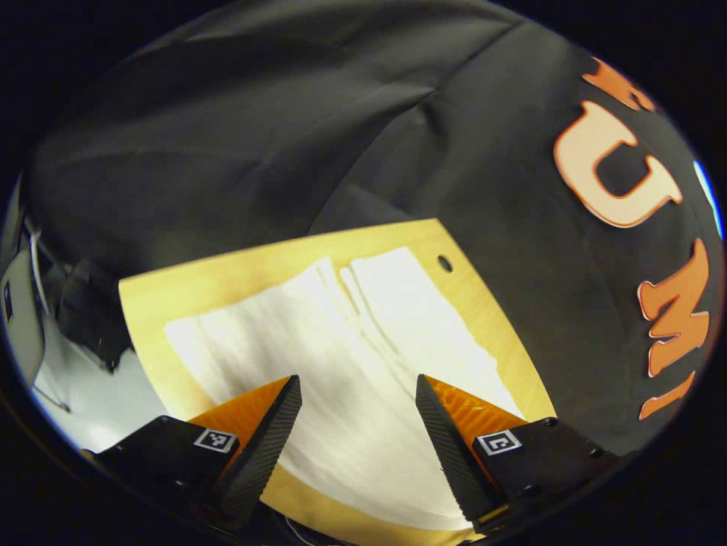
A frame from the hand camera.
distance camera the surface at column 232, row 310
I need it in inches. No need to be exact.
Roughly 9in from the viewpoint.
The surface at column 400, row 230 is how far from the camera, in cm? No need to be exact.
I'd say 52cm.
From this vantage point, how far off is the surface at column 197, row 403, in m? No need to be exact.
Roughly 0.16m from the viewpoint.
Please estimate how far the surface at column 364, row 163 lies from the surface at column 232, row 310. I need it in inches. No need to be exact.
About 21in, straight-line.
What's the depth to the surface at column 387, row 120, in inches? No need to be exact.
Roughly 19in.
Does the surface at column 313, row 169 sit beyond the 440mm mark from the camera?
yes
